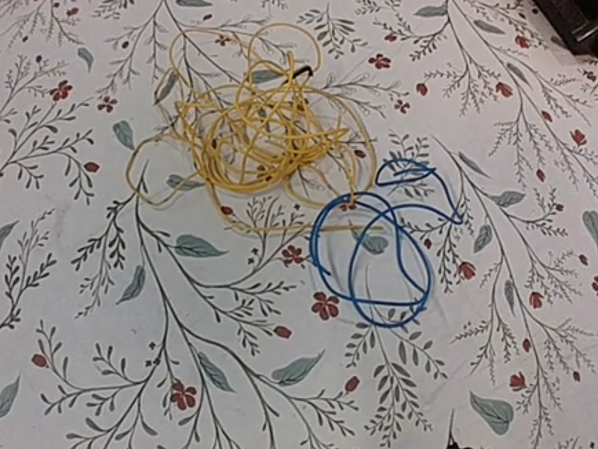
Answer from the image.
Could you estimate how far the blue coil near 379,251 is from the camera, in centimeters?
Looks like 28.5 centimeters.
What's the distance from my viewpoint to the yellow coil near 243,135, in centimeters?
Around 31.3 centimeters.
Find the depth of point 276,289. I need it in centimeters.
About 27.2 centimeters.
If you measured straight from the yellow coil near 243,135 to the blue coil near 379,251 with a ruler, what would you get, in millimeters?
Approximately 119 millimeters.
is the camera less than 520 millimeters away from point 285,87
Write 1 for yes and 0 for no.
1
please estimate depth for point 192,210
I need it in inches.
It's about 11.4 inches away.
